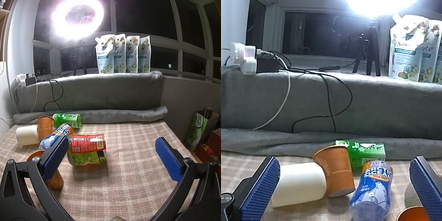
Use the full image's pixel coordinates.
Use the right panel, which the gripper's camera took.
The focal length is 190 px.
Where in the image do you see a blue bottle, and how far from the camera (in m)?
(372, 194), 0.271 m

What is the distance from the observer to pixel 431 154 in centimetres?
47.7

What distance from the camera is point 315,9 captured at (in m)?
1.097

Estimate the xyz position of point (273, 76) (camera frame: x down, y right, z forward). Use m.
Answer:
(-0.084, -0.145, 0.466)

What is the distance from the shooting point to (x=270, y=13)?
105.3 centimetres

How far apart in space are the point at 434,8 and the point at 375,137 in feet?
3.922

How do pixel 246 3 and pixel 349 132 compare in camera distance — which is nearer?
pixel 349 132

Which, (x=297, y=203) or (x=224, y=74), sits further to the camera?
(x=224, y=74)

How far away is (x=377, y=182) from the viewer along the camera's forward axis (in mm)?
301

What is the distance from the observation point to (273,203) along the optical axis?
0.283m

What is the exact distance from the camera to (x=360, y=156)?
1.372 ft

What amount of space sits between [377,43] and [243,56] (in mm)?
382

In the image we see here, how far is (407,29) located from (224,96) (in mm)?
592

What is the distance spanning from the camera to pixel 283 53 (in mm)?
1221

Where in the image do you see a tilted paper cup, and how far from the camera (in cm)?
[336,171], 33.2 cm

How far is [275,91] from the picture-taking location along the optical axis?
47.3cm

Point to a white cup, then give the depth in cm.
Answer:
[299, 183], 30.0 cm

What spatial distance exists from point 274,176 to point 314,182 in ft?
0.713

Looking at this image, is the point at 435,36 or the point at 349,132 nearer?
the point at 349,132

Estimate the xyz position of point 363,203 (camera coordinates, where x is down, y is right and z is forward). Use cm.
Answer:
(14.2, 4.7, 26.5)
